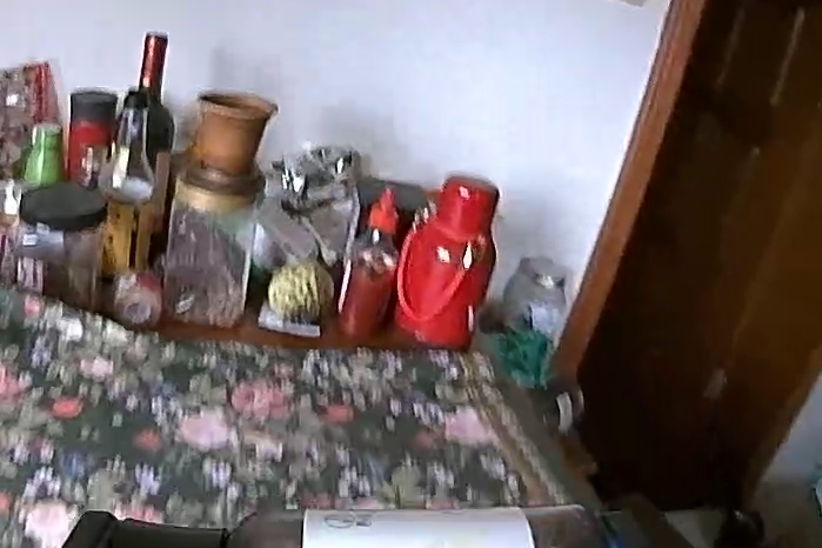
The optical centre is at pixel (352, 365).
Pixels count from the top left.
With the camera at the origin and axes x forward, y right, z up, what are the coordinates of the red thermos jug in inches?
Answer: (30.6, 3.8, 3.0)
